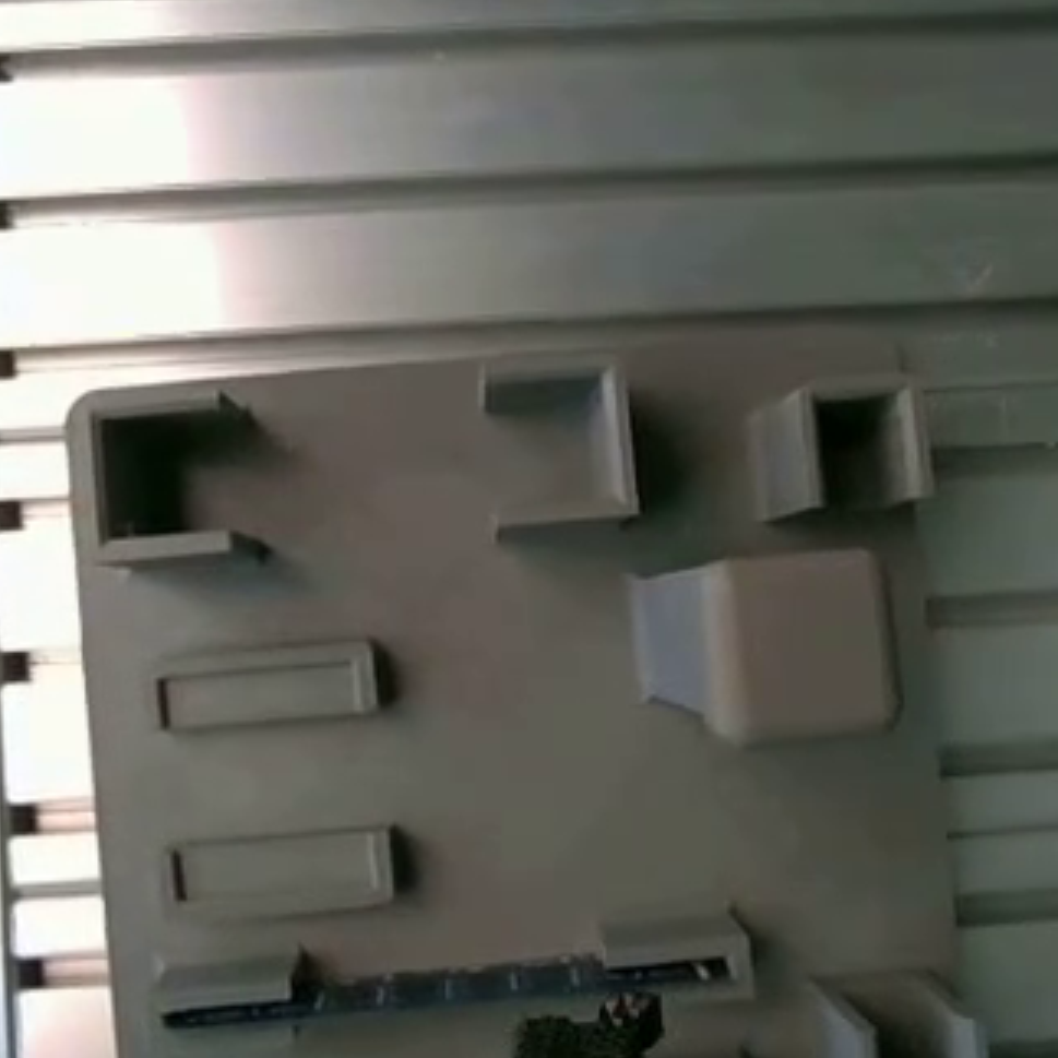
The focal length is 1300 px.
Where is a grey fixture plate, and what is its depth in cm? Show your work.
Pixel: (453, 800)
Endpoints: (96, 805), (932, 738)
Size in the image = √((932 - 96)² + (805 - 738)²) = 839 px
True size ≈ 21.7 cm
Distance = focal length · true size / size in the image = 1300 · 21.7 / 839 = 33.6 cm
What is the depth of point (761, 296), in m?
0.345
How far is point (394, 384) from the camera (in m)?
0.337
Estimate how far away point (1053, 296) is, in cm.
34.9
